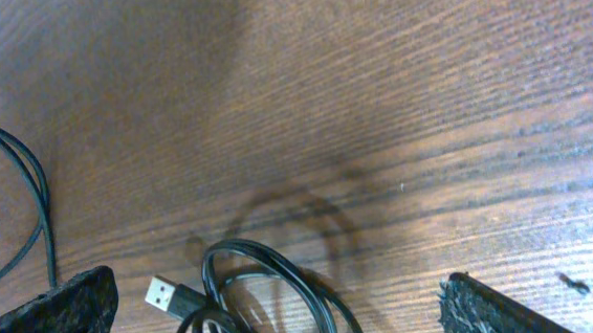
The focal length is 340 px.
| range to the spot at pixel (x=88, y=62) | 17.7 cm |
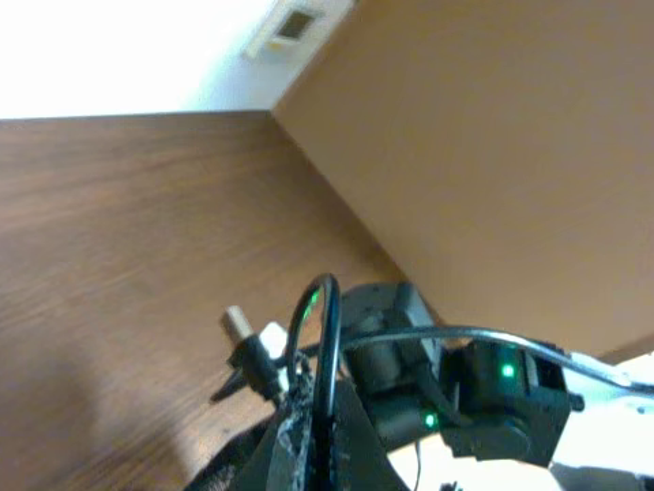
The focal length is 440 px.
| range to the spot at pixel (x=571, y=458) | 28.5 cm |
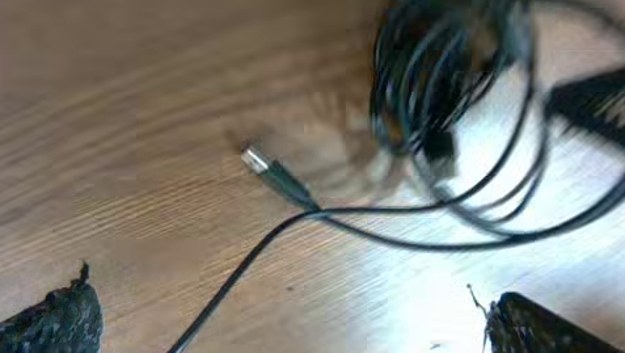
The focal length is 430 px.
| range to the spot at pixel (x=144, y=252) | 20.4 cm |
